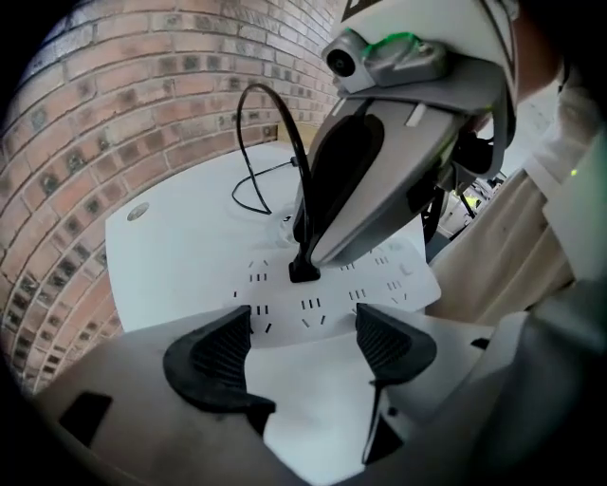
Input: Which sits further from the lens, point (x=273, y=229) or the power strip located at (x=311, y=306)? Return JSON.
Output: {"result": "point (x=273, y=229)"}
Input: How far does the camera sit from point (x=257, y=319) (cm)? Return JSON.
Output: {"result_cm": 9.9}
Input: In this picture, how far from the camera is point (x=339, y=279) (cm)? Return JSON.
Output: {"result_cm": 12.7}
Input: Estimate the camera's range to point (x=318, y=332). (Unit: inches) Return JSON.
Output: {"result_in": 3.7}
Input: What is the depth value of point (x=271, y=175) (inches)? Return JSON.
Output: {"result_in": 12.5}
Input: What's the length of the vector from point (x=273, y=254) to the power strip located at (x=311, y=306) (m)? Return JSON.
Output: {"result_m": 0.061}
